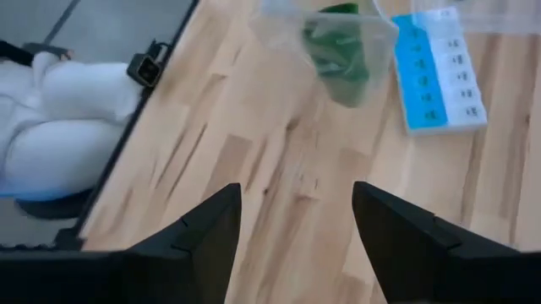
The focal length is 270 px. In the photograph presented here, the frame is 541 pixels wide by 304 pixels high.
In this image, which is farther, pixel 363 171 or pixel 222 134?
pixel 222 134

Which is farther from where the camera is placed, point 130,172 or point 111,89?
point 111,89

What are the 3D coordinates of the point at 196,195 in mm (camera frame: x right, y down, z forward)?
(-114, 70, 432)

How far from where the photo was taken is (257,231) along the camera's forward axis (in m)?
0.391

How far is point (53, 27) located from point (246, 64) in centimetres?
224.3

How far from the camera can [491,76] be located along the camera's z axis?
38.2 centimetres

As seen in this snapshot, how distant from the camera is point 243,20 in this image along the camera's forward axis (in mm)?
526

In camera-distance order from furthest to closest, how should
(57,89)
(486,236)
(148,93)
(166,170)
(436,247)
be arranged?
(57,89) → (148,93) → (166,170) → (486,236) → (436,247)

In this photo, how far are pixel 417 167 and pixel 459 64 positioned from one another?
149 millimetres

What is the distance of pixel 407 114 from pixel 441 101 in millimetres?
44

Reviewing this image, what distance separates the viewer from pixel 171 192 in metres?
0.444

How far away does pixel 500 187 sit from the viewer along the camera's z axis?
1.104 feet

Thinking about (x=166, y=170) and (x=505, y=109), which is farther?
(x=166, y=170)

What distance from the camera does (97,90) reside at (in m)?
0.559

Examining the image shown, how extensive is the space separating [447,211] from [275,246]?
0.740ft

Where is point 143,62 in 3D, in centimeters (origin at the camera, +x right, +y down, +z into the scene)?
(-22.6, -15.8, 49.0)

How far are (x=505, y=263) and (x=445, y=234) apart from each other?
0.020 meters

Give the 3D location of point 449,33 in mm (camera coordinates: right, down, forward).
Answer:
(254, -166, 384)

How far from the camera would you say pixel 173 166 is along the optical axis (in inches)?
18.03

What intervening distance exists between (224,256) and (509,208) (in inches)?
15.35

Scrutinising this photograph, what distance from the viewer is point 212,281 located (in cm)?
7.3

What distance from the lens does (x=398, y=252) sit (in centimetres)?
7.5

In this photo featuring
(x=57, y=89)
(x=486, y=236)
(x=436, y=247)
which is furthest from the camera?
(x=57, y=89)
